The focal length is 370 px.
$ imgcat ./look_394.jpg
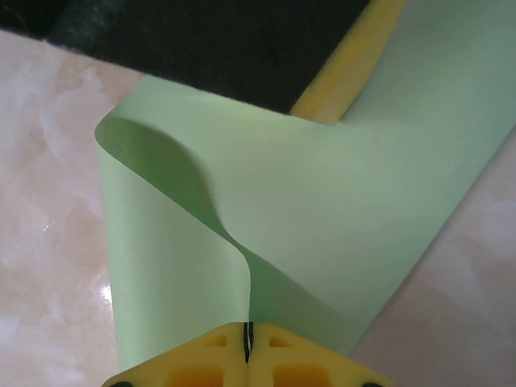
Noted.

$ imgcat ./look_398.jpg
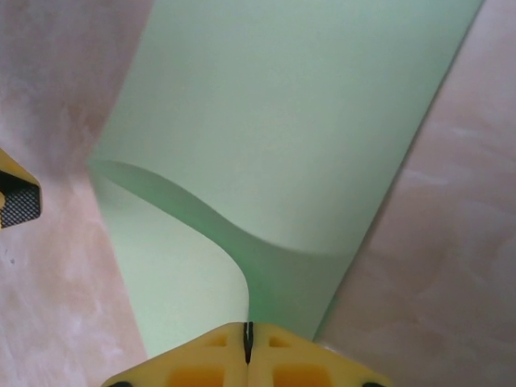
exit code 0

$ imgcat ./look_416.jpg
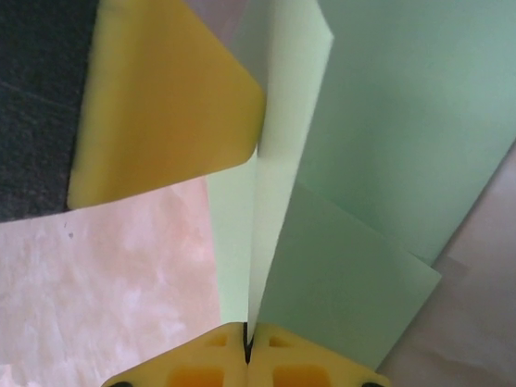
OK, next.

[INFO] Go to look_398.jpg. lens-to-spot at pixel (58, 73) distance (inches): 7.1
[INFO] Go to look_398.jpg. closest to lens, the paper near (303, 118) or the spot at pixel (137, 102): paper near (303, 118)
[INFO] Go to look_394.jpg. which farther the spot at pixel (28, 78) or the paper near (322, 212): spot at pixel (28, 78)
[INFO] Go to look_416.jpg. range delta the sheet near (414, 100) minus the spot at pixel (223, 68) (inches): 1.2
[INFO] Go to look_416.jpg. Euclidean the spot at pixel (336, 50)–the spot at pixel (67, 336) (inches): 7.7
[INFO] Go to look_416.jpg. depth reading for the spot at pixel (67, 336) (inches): 7.6
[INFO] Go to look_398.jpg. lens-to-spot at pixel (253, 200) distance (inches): 4.6
